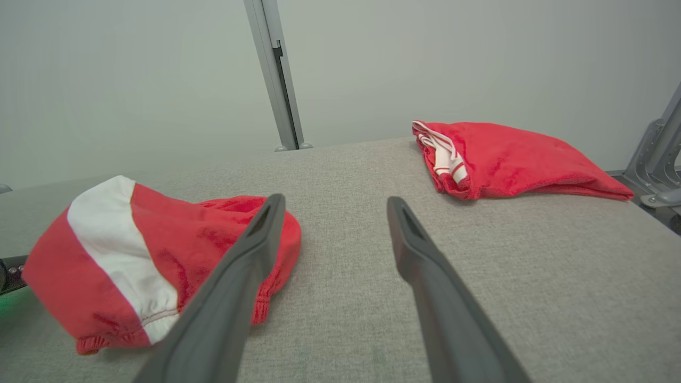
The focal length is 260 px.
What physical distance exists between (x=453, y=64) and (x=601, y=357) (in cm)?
60.4

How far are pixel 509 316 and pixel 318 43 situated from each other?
59.8cm

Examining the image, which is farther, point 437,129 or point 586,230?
point 437,129

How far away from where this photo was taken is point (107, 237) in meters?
0.163

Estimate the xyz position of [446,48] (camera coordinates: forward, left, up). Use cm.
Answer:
(57.8, -24.1, 31.3)

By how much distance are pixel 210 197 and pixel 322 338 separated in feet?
0.736

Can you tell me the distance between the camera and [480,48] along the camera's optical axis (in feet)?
1.891

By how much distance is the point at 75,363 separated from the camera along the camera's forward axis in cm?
17.1

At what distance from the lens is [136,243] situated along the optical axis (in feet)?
0.541

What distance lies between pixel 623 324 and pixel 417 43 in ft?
1.918

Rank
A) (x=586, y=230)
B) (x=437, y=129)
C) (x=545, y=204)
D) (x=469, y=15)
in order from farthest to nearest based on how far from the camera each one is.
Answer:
1. (x=469, y=15)
2. (x=437, y=129)
3. (x=545, y=204)
4. (x=586, y=230)

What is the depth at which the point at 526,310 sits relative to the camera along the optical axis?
17.3 centimetres

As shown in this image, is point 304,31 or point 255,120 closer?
point 304,31

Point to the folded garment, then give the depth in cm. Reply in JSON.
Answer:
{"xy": [500, 160], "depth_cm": 28.6}

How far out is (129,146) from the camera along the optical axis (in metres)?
0.717

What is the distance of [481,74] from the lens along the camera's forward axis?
60.8cm

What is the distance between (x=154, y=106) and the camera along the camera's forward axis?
2.141 ft

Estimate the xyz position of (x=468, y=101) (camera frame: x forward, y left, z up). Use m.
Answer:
(0.644, -0.324, 0.216)
